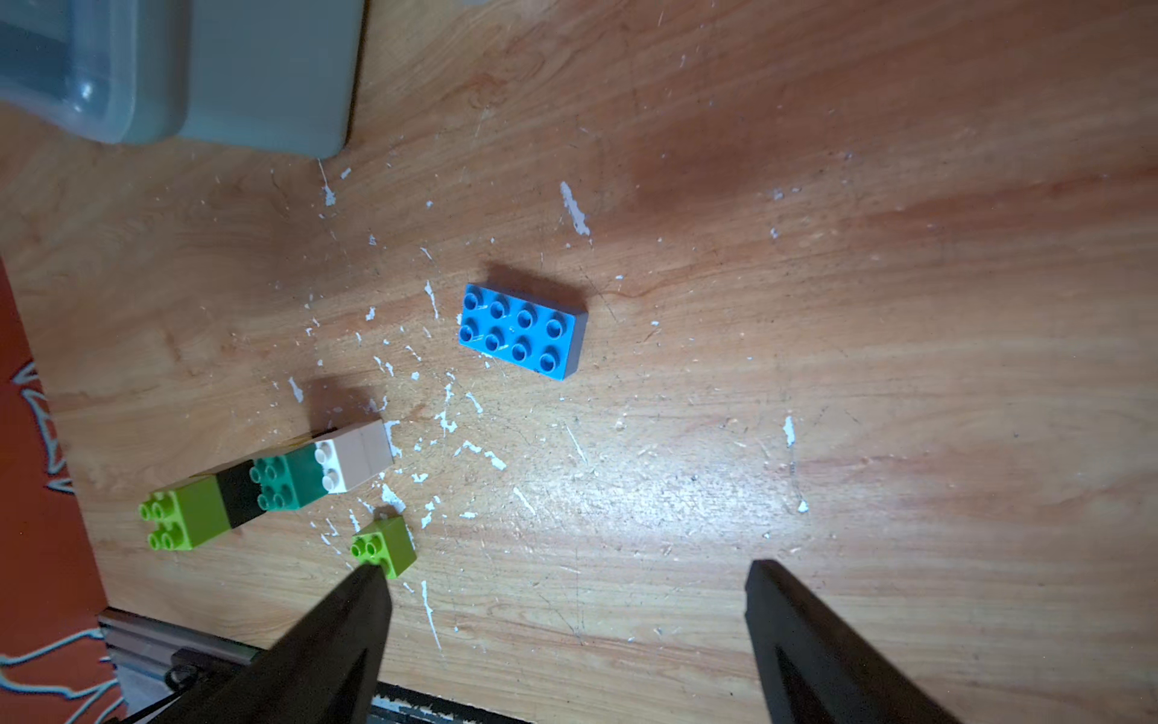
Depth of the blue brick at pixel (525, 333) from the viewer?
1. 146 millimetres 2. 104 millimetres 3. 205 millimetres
3
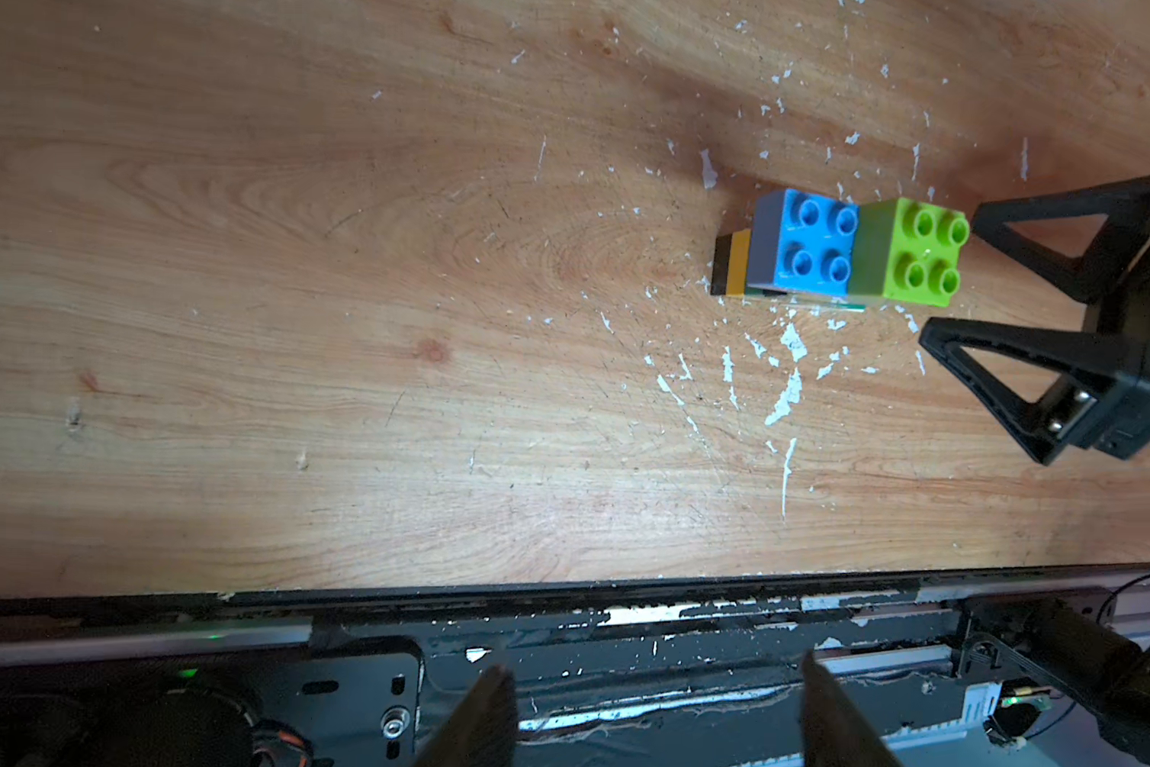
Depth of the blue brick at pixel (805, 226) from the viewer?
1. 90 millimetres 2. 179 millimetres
2
